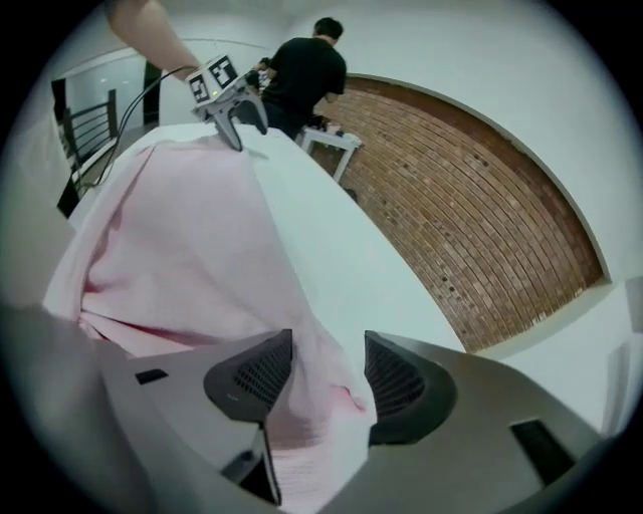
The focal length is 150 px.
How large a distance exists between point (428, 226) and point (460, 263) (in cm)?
35.9

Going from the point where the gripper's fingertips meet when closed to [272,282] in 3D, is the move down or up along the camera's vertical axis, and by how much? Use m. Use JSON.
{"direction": "up", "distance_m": 0.030}

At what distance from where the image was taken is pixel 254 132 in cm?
49.7

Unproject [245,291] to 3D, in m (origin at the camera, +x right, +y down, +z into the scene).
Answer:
(-0.075, 0.030, 0.132)

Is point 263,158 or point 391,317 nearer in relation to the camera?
point 391,317

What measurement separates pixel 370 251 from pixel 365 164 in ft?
4.67

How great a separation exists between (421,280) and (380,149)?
1.19 meters

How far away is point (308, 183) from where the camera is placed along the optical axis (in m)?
0.31

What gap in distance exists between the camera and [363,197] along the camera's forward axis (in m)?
1.41

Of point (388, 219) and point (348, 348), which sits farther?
point (388, 219)

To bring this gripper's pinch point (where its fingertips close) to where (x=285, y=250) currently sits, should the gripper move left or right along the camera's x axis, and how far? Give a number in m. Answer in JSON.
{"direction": "left", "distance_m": 0.041}

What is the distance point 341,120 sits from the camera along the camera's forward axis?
4.378 feet

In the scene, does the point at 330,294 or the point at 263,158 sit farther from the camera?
the point at 263,158

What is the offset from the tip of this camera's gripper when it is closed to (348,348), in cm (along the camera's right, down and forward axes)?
(3.0, 3.5, 3.0)

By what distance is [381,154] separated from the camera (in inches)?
44.67

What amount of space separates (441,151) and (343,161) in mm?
923

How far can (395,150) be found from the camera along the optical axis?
3.363 feet

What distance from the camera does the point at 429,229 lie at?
1.00 meters

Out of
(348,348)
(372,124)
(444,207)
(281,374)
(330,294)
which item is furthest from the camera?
(372,124)

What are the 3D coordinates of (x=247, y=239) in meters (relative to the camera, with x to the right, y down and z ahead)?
(-0.091, -0.024, 0.166)

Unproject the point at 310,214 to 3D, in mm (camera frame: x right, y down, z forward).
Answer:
(-23, -73, 239)

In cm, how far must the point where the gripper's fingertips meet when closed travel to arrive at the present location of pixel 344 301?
6.4

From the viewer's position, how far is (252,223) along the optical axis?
183 millimetres

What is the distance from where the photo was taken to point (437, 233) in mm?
961

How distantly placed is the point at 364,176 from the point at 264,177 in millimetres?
1337

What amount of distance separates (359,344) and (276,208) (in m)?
0.21

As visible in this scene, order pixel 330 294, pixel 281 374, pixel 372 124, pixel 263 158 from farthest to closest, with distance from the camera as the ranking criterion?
pixel 372 124 > pixel 263 158 > pixel 330 294 > pixel 281 374
